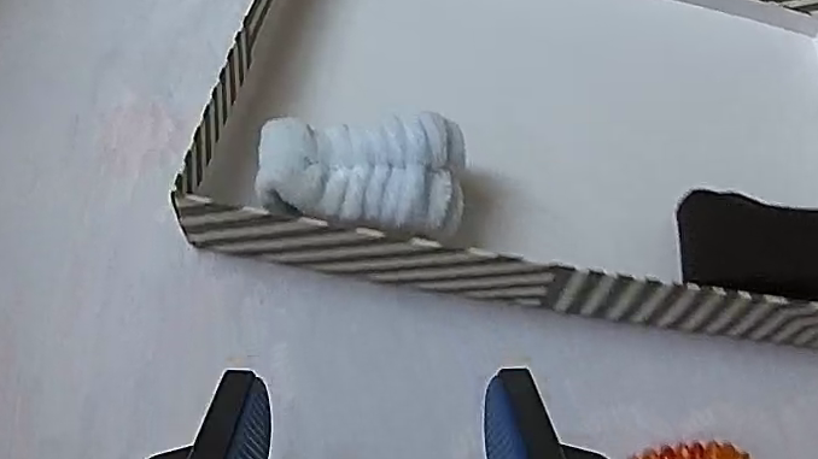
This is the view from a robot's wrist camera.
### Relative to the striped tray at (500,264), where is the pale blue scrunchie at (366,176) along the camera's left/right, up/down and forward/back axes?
Left: 4.9cm, up: 3.2cm and forward: 1.9cm.

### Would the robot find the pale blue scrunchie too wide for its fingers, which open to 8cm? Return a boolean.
False

